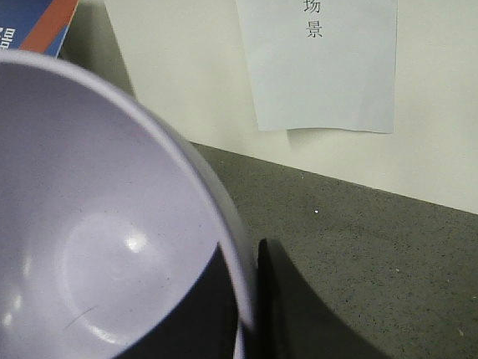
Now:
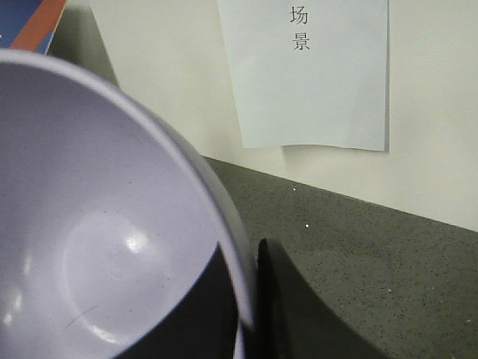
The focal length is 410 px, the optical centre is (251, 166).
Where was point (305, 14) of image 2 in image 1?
[318, 3]
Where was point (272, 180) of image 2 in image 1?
[281, 169]
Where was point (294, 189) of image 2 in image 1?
[302, 177]
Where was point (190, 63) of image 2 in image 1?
[202, 54]
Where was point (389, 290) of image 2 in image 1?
[398, 270]
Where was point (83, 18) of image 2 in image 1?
[97, 13]
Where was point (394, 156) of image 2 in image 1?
[401, 142]
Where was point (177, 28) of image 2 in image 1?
[190, 21]
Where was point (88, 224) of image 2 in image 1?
moved
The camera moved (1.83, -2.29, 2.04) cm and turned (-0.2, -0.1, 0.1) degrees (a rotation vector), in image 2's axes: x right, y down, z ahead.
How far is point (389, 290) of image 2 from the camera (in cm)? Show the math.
Same point in image 1: (398, 270)
Lens distortion: small
With the camera's turn undone = (398, 270) rotated by (0.2, 0.1, -0.1) degrees = (399, 268)
Disparity in y = 268 − 290 = -22 px
Pixels from centre = 268 − 166 = 102 px
Depth = (focal length × move down − pixels from centre × move ahead) / disparity = (410 × (-2.29) − 102 × 2.04) / (-22) = (-938.9 − 208.08) / (-22) = -1146.98 / (-22) = 52.1 cm
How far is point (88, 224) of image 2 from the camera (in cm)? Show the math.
Same point in image 1: it moved, so can't triangulate
Estimated depth ≈ 16.0 cm
